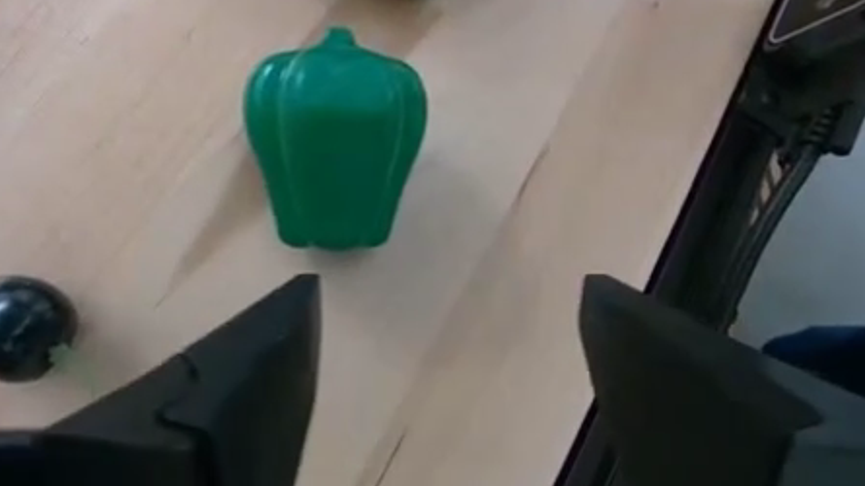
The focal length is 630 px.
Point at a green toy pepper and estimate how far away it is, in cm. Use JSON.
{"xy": [335, 144], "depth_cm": 15.1}
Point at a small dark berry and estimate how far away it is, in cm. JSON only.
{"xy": [20, 325], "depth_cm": 14.7}
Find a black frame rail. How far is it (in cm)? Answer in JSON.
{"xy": [710, 208], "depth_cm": 21.6}
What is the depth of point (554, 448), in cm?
18.9
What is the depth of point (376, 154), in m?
0.15
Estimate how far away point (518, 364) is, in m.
0.19
